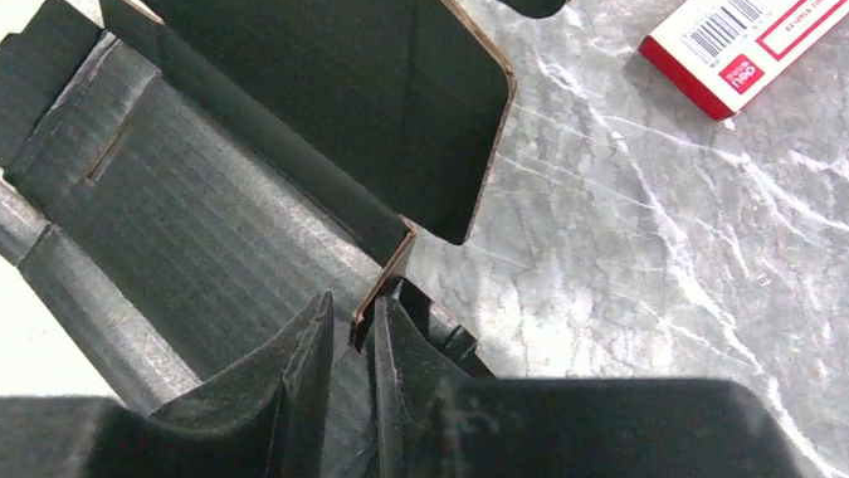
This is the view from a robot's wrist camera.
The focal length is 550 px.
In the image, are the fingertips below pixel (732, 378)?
No.
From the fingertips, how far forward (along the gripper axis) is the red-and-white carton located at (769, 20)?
Approx. 0.084 meters.
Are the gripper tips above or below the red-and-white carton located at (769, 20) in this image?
The gripper tips appear below the red-and-white carton located at (769, 20) in the image.
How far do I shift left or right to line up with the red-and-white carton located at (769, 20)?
I'd say 0.131 meters right.
